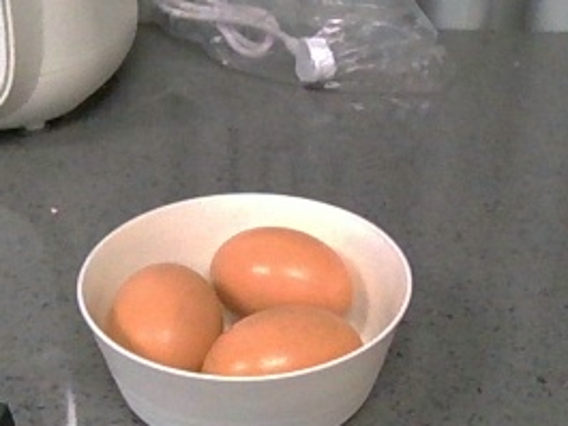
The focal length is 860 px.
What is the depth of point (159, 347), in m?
0.29
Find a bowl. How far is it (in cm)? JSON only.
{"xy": [290, 409], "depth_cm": 27.0}
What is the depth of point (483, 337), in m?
0.35
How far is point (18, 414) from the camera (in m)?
0.31
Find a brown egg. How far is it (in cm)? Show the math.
Position in the image: (286, 339)
Opposite edges: (208, 352), (352, 328)
Size in the image = √((352 − 208)² + (352 − 328)²) = 146 px
Physical size ≈ 4.9 cm
Distance from the camera = focal length × physical size / size in the image = 860 × 4.9 / 146 = 28.9 cm
